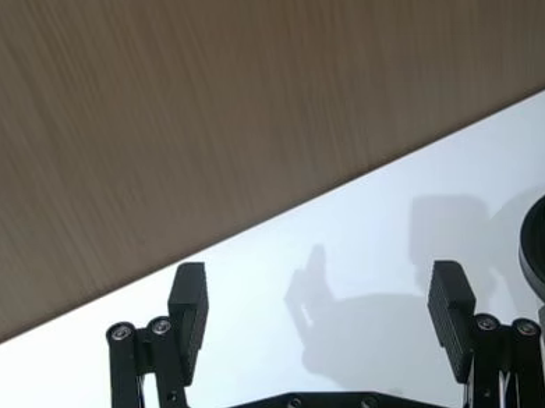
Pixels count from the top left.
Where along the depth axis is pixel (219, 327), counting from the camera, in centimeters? The camera is 33.9 cm from pixel (219, 327).
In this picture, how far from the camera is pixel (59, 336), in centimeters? Pixel (59, 336) sits about 36.9 cm away.
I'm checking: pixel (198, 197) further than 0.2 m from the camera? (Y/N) Y.
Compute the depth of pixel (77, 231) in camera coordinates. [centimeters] I'd estimate 36.9 cm.
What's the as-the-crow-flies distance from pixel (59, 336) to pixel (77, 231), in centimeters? Just about 6.8 cm.
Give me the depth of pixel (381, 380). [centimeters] That's 28.1 cm.
